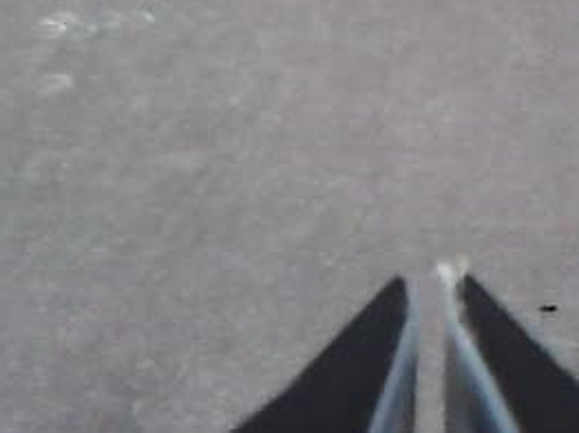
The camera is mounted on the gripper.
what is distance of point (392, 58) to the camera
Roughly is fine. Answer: Looks like 40 centimetres.
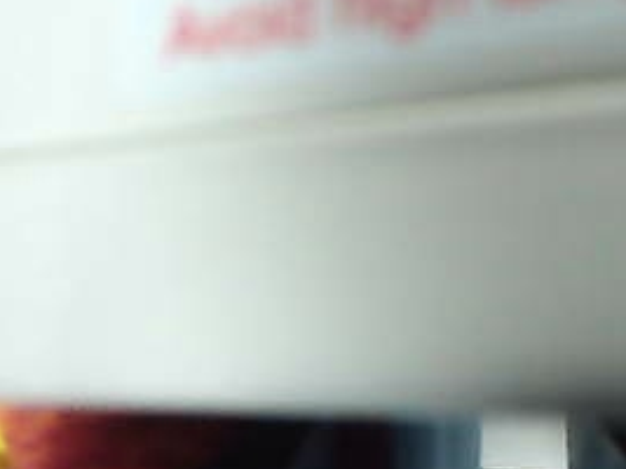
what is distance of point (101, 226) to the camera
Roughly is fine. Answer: Looks like 7 centimetres.
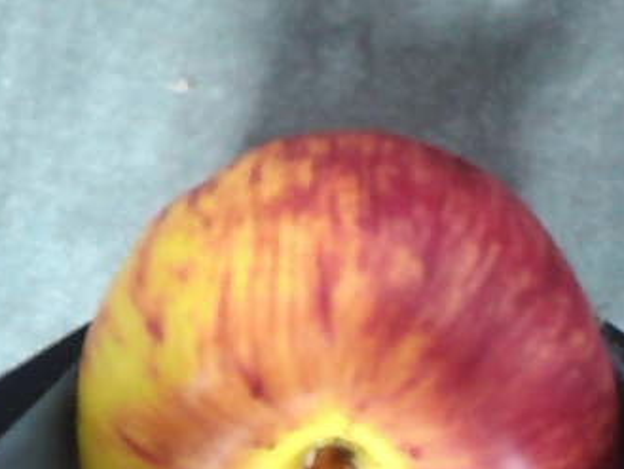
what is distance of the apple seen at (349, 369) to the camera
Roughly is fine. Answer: Looks like 9 centimetres.
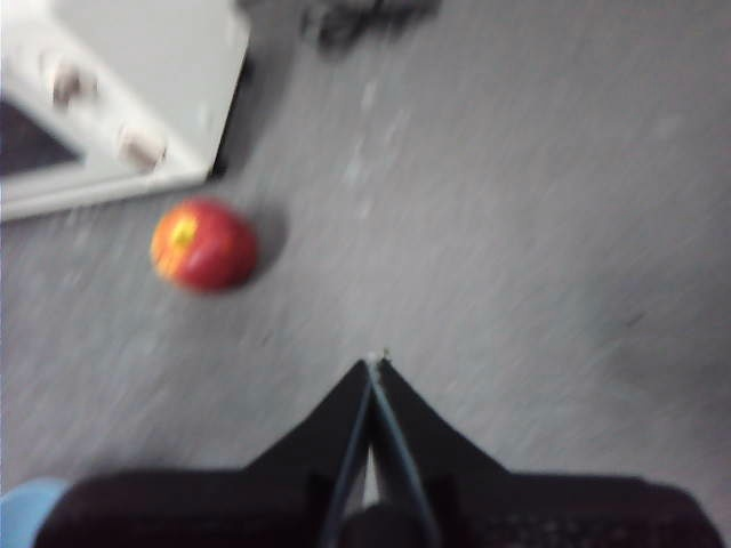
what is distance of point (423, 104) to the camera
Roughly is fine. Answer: Looks like 45 centimetres.
